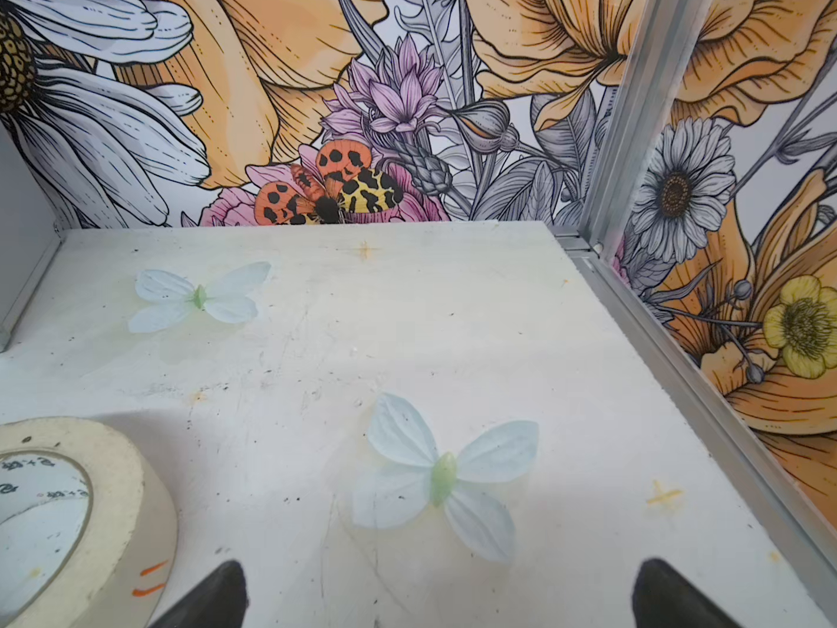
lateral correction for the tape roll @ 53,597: left
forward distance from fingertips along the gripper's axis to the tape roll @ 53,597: 1.1 in
